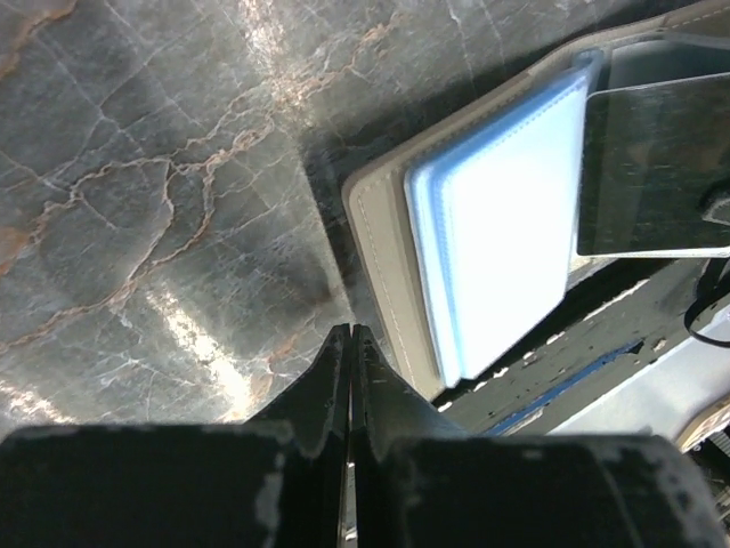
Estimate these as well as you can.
What distance is the point at [124, 320] from the camera at? Use a full sentence.
Answer: The point at [124, 320] lies at roughly 12.0 cm from the camera.
What distance is the point at [594, 66] from the camera at? Use a full sentence.
Answer: The point at [594, 66] lies at roughly 13.6 cm from the camera.
What distance is the point at [97, 509] from the camera at? Use a full sentence.
Answer: The point at [97, 509] lies at roughly 3.0 cm from the camera.
What distance is the point at [508, 486] from the camera at? Use a full sentence.
Answer: The point at [508, 486] lies at roughly 3.1 cm from the camera.
